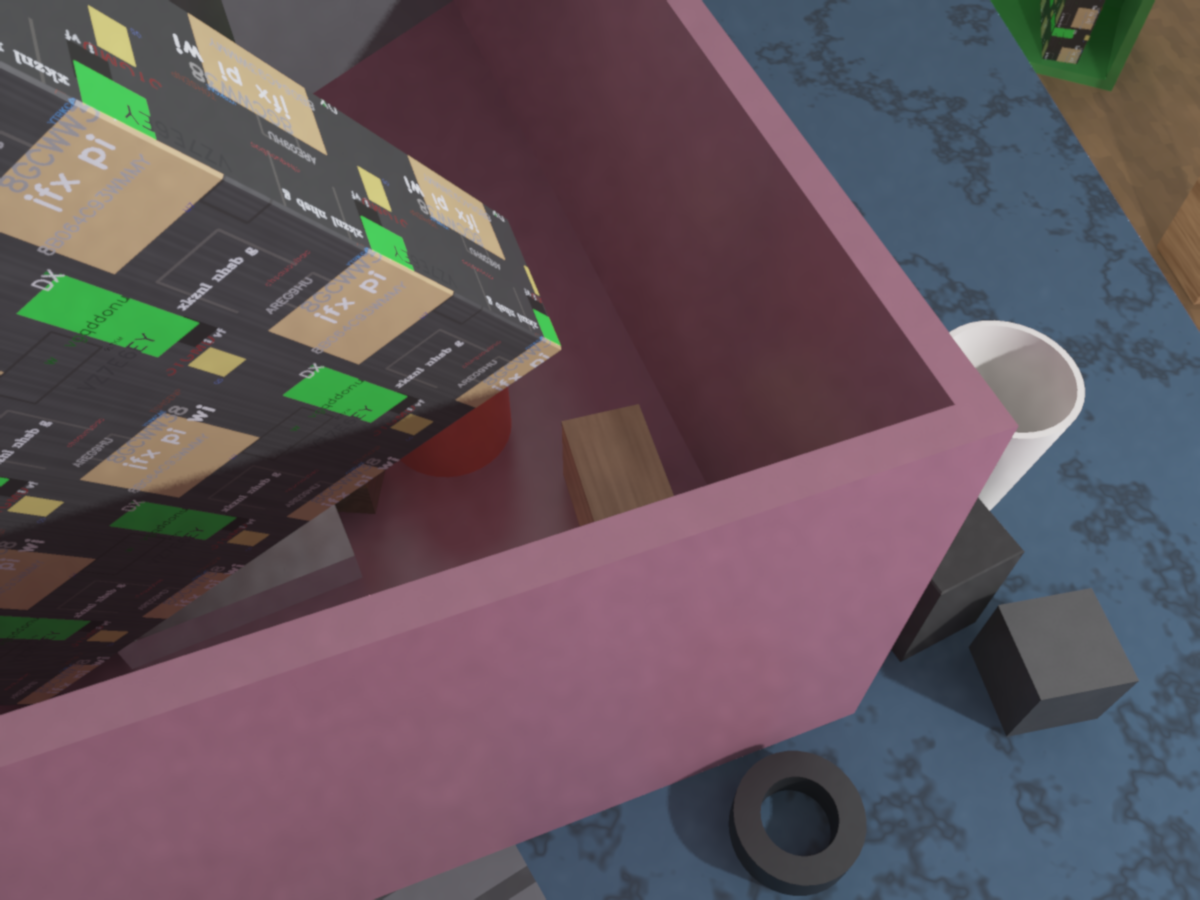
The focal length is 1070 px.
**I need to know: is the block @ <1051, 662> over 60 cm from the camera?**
no

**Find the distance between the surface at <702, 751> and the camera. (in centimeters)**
43.8 cm

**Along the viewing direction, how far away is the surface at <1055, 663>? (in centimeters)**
44.7 cm

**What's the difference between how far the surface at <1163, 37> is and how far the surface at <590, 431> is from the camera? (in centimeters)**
141.3 cm

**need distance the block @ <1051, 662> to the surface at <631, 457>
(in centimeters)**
20.1 cm

